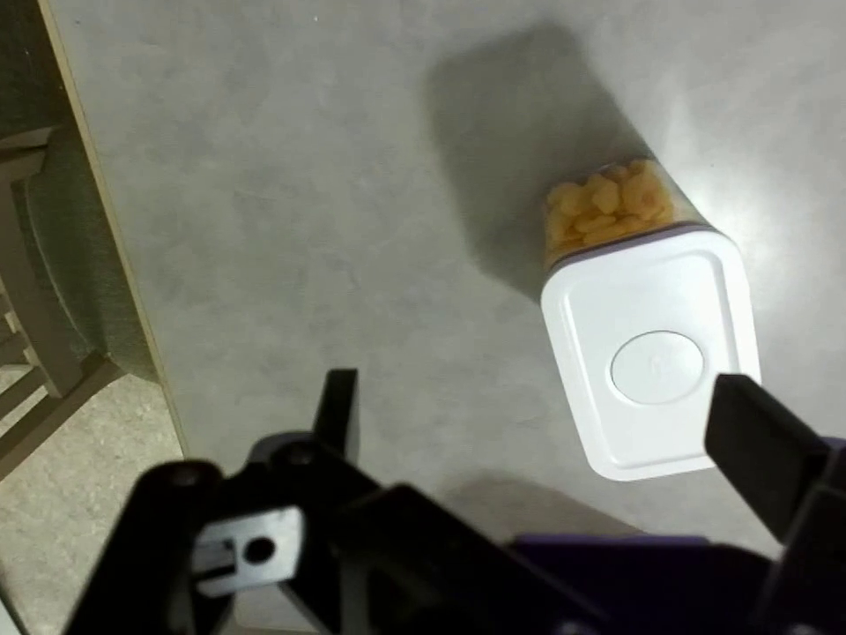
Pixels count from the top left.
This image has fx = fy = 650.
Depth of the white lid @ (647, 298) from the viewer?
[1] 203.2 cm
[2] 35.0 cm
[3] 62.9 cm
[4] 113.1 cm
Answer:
[2] 35.0 cm
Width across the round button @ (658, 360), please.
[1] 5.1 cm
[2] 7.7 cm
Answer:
[1] 5.1 cm
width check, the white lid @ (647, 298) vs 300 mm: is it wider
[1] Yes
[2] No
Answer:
[2] No
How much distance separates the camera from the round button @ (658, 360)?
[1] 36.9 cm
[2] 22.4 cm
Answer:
[1] 36.9 cm
